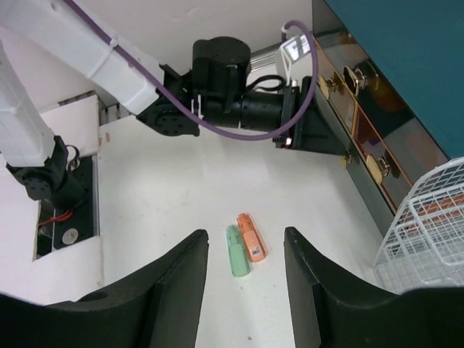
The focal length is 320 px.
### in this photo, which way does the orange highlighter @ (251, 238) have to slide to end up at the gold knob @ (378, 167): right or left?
right

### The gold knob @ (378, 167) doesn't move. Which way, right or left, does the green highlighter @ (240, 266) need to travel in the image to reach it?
right

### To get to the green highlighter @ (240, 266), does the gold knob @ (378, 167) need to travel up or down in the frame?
down

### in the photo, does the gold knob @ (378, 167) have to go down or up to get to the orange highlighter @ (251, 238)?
down

